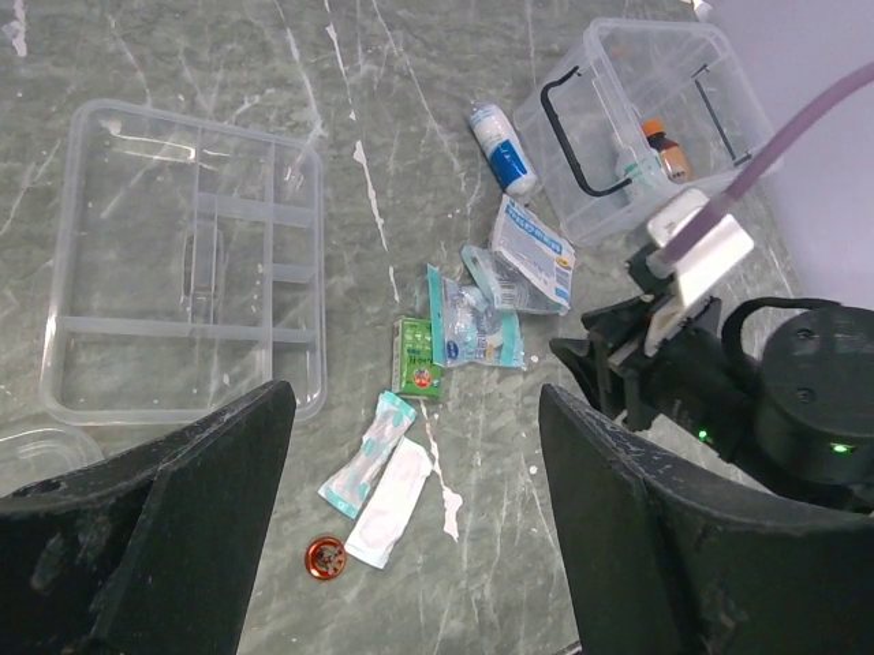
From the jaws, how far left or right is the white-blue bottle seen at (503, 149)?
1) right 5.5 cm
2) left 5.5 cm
1
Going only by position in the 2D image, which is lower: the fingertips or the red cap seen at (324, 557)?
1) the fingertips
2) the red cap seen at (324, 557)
2
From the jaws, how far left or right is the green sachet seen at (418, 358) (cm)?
Left 1.6 cm.
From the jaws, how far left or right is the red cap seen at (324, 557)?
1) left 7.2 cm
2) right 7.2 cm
1
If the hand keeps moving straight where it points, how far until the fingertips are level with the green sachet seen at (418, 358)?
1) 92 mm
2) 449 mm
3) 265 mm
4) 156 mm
4
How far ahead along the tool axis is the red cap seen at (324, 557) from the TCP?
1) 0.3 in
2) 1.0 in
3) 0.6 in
2
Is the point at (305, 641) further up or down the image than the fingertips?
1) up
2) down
2
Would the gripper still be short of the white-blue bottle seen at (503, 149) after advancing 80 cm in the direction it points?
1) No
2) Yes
1
